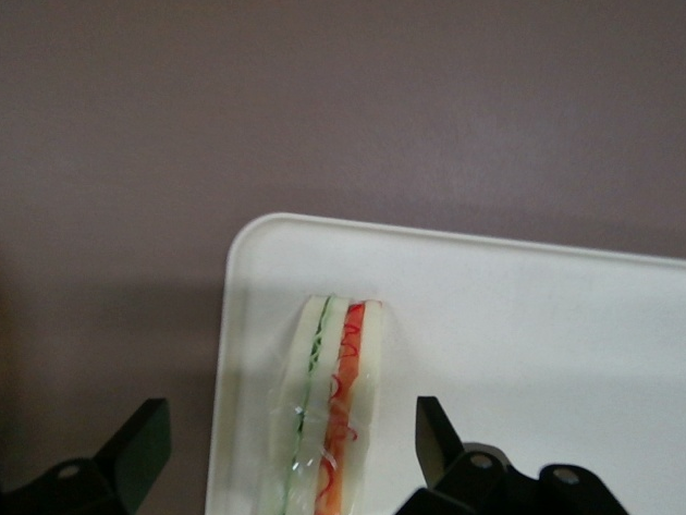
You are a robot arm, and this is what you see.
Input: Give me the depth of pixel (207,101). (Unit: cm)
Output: About 26.7cm.
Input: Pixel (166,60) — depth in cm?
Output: About 26.6cm.
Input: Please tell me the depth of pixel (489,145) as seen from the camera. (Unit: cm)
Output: About 26.6cm.
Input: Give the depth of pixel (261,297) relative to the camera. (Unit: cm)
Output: About 27.3cm.
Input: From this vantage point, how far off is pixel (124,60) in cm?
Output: About 26.6cm.
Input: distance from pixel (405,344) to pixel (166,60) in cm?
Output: About 23.6cm.
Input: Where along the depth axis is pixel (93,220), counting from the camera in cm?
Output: About 27.3cm.
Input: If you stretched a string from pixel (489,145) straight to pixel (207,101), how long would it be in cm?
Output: About 18.0cm.
